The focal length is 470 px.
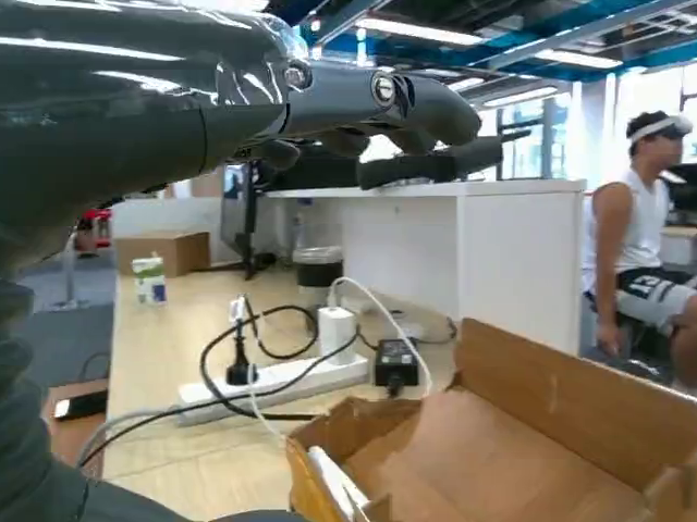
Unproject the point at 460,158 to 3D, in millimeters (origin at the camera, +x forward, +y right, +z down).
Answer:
(614, 147, -136)

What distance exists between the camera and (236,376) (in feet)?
1.788

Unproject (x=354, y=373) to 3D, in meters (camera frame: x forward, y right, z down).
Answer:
(0.605, 0.008, 0.146)

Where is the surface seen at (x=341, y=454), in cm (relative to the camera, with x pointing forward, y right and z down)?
(35.9, -0.5, 15.0)

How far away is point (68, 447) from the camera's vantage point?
2.246 ft

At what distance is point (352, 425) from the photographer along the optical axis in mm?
362

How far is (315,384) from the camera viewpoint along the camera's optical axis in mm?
580

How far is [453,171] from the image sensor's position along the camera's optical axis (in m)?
0.615

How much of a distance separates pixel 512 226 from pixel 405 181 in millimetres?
173

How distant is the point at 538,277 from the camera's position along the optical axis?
2.011ft

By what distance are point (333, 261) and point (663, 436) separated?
595 mm

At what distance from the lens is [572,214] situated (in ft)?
2.020

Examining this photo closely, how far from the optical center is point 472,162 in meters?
0.629

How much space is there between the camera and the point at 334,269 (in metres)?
0.796
